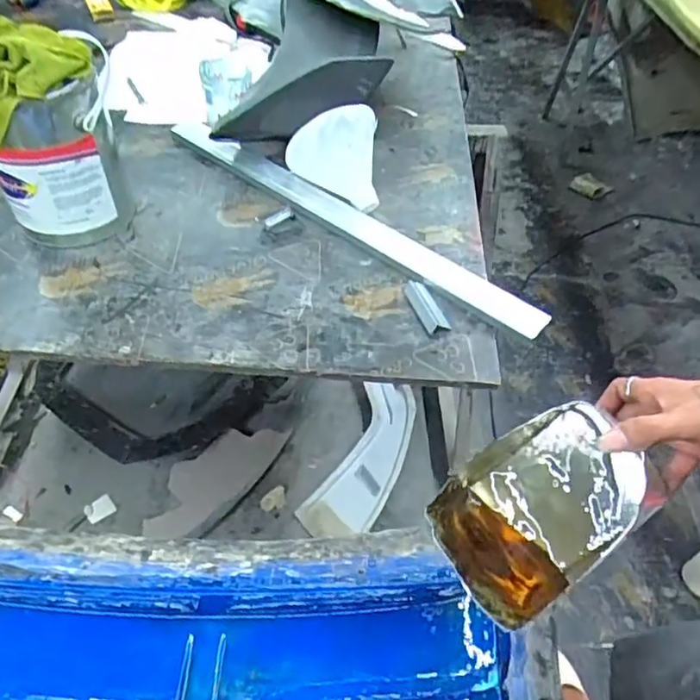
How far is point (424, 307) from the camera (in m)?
0.752
